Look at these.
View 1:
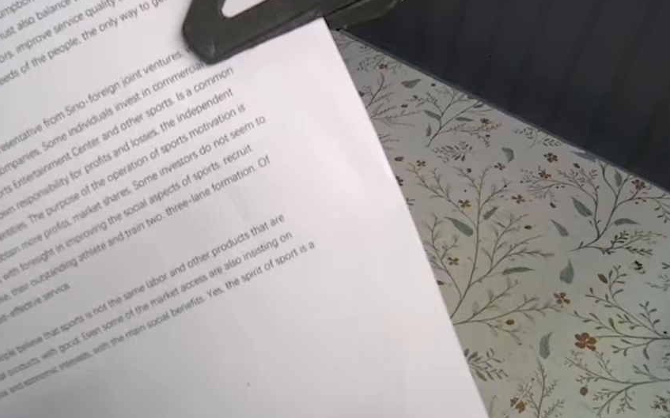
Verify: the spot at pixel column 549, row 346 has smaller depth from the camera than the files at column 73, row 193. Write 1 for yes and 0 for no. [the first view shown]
0
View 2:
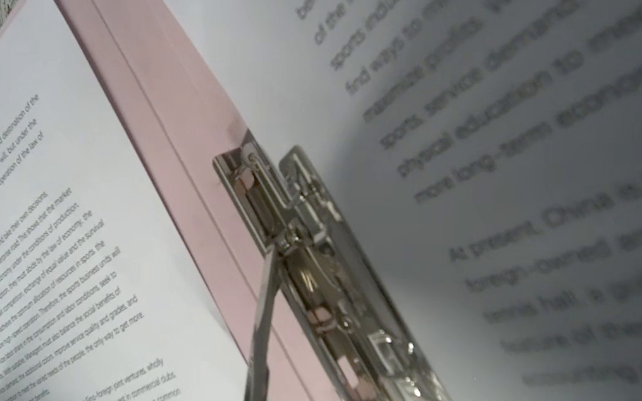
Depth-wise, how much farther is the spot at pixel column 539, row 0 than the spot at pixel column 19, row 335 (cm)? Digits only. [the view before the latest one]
58.1
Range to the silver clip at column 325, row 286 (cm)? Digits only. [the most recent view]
11.9
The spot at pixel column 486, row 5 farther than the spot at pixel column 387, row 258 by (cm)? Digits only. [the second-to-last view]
60.0
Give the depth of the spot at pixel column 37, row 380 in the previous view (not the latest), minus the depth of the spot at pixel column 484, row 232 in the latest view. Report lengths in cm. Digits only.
8.6
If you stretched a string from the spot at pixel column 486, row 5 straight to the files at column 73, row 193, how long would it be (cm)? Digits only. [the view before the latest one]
73.5
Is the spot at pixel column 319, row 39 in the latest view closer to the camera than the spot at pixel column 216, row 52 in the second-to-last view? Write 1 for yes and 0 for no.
1
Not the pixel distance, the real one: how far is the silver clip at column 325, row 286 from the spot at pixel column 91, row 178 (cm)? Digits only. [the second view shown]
10.6
